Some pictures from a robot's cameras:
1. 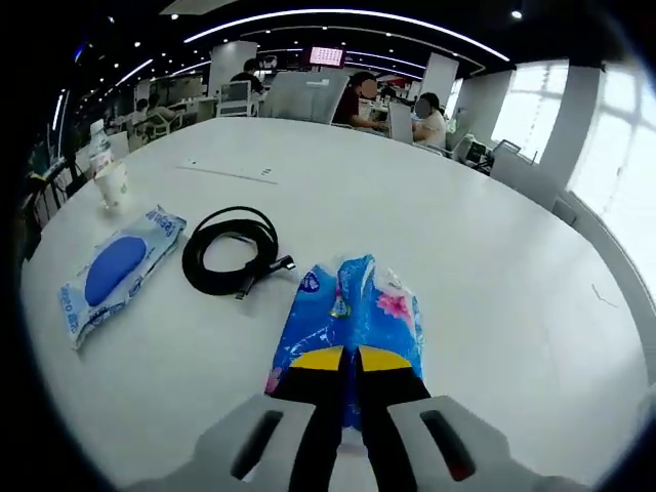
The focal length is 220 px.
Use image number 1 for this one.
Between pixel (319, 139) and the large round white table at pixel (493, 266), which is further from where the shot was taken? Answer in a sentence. The farther one is pixel (319, 139).
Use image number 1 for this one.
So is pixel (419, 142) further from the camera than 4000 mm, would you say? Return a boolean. False
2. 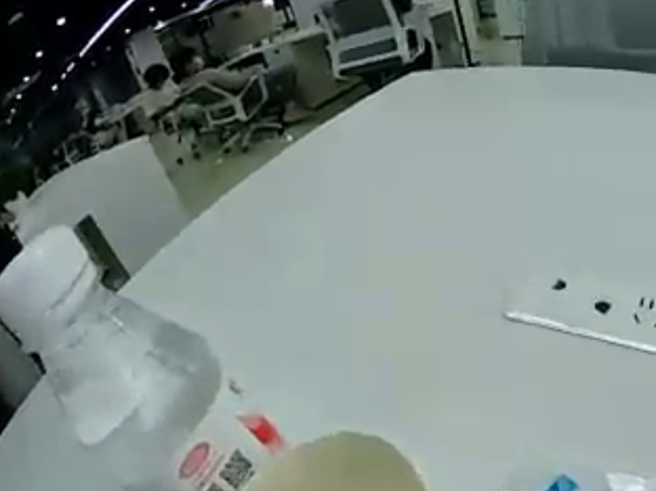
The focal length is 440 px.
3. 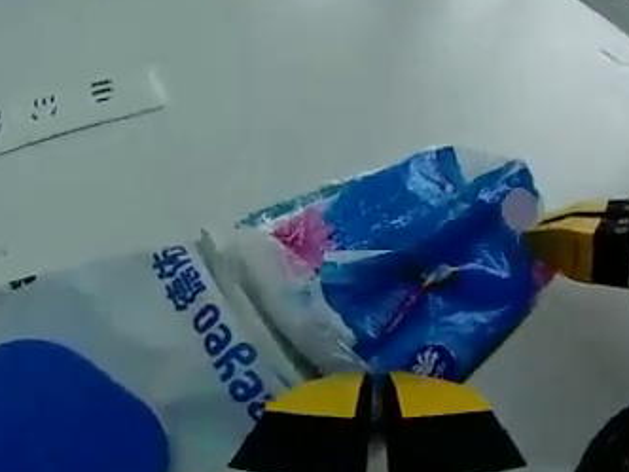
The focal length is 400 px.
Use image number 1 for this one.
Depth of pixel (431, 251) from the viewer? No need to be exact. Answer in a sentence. The camera is 281 mm from pixel (431, 251).
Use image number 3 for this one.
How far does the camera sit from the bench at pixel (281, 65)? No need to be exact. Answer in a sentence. The bench at pixel (281, 65) sits about 268 mm away.
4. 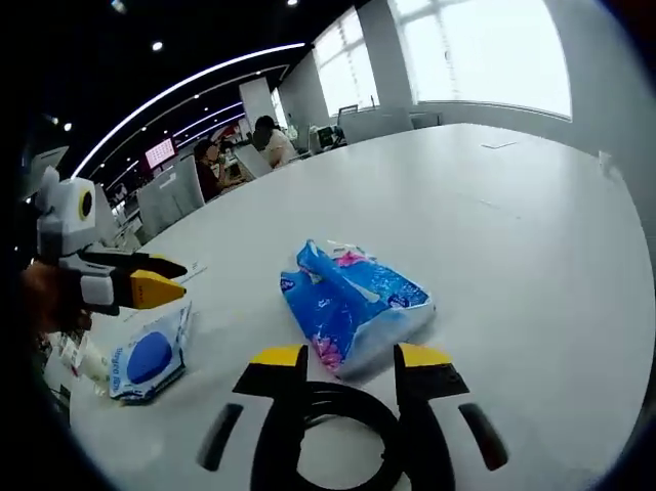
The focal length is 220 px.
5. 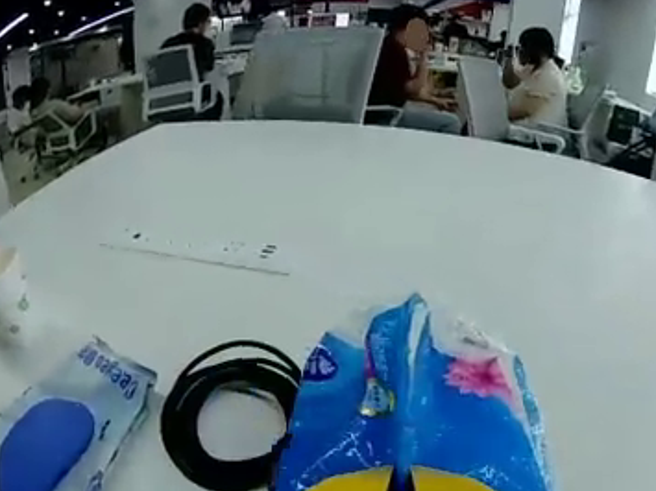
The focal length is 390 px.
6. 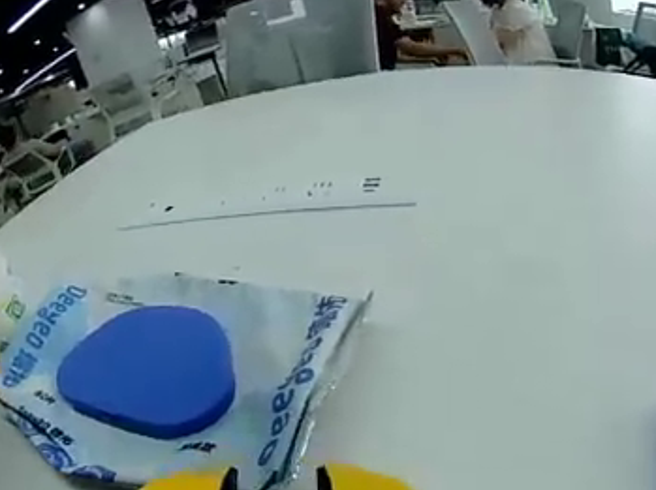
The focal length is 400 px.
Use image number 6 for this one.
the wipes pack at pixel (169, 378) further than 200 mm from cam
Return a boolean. False
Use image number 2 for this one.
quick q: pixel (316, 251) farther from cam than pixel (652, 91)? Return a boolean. False
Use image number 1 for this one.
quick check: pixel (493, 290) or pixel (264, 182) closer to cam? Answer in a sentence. It's pixel (493, 290).
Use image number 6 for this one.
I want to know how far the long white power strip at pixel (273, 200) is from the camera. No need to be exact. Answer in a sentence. Its depth is about 342 mm.
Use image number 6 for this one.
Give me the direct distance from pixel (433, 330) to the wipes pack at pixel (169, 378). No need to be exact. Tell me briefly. Straight line: 127 mm.
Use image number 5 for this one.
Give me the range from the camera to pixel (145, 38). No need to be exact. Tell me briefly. Estimated at 4598 mm.
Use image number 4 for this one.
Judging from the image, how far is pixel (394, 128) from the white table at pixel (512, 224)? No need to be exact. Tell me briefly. Estimated: 1687 mm.
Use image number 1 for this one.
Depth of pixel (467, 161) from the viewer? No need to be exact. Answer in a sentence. It's 2063 mm away.
